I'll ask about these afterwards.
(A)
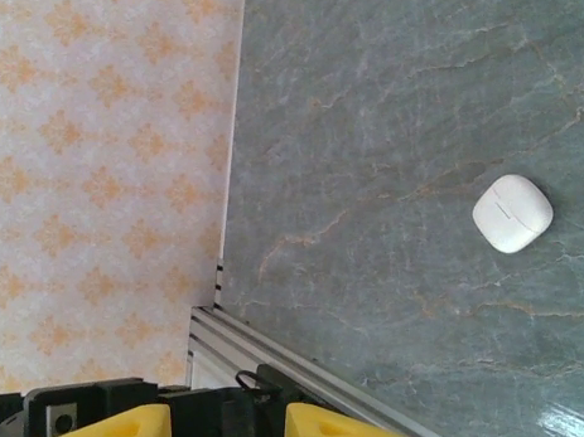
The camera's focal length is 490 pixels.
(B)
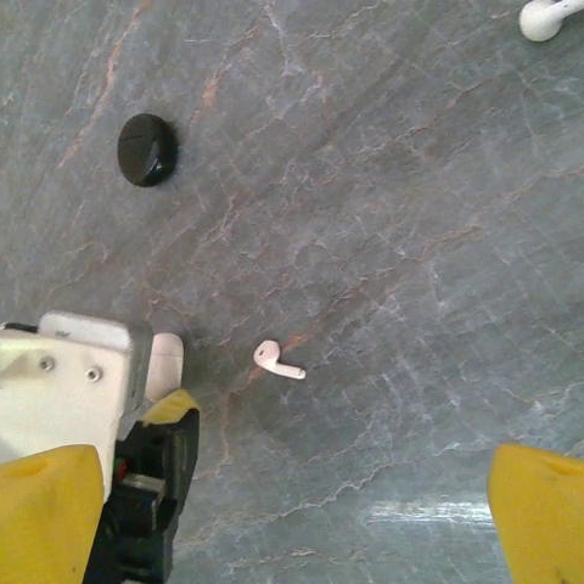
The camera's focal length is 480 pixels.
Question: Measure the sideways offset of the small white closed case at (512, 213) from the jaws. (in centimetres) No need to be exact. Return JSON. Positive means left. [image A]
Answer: {"left_cm": -18}

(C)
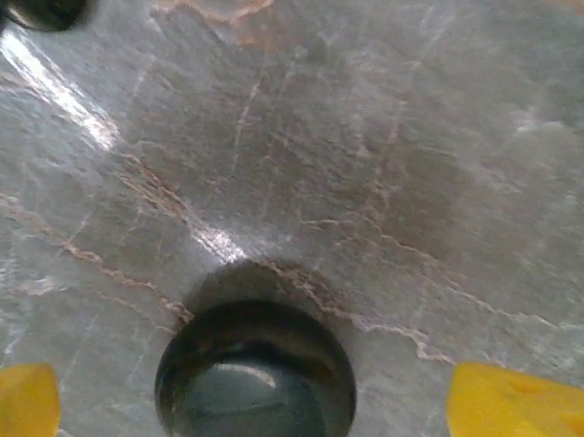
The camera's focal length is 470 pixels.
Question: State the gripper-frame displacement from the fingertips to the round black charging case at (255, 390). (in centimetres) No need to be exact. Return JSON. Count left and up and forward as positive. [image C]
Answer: {"left_cm": 0, "up_cm": -1, "forward_cm": 1}

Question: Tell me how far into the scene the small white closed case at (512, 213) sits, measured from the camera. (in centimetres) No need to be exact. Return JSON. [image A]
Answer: {"estimate_cm": 32}

